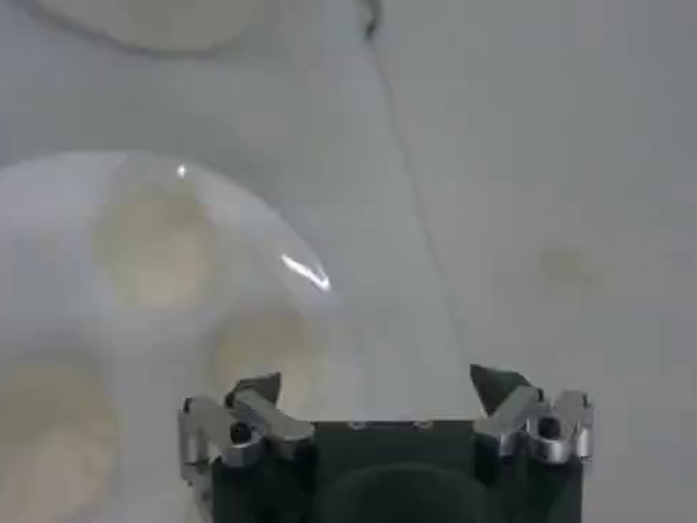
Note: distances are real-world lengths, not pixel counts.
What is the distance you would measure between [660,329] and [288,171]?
363 millimetres

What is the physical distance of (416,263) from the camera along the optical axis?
54.2 cm

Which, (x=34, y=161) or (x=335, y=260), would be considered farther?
(x=335, y=260)

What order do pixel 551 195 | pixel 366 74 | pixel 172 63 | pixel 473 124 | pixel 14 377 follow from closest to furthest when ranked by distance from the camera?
1. pixel 14 377
2. pixel 172 63
3. pixel 551 195
4. pixel 473 124
5. pixel 366 74

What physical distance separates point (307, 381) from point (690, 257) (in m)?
0.329

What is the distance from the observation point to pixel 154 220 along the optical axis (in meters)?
0.328

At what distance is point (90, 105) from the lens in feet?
1.123

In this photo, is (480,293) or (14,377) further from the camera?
(480,293)

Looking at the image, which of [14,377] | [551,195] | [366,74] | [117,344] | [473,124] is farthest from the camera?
[366,74]

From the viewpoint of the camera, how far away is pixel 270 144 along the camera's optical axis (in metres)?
0.450

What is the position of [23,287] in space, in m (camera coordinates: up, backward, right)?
(-0.015, -0.268, -0.188)

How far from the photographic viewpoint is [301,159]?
472 millimetres

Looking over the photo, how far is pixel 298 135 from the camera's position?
0.481m

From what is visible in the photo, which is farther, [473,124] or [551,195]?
[473,124]

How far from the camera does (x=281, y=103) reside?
0.482 meters

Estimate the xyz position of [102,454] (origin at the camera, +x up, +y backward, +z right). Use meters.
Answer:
(-0.113, -0.269, -0.144)

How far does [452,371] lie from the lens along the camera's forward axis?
520 mm

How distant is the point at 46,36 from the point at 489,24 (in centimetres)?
40.4

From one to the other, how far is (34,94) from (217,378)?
0.233 metres

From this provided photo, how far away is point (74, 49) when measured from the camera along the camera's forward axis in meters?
0.348

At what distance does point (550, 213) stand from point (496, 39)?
0.628 ft

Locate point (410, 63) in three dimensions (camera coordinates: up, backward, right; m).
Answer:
(0.239, -0.559, 0.076)

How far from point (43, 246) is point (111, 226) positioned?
0.138 feet
